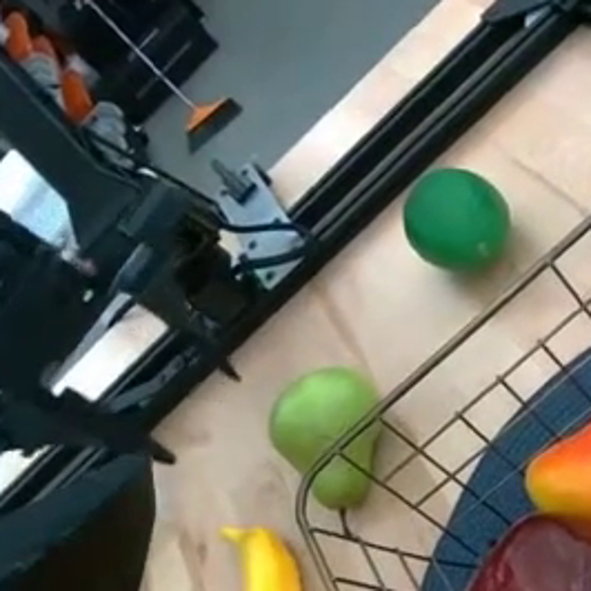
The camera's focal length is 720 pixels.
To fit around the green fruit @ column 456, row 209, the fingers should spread 68 mm.
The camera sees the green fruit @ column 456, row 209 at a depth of 465 mm.
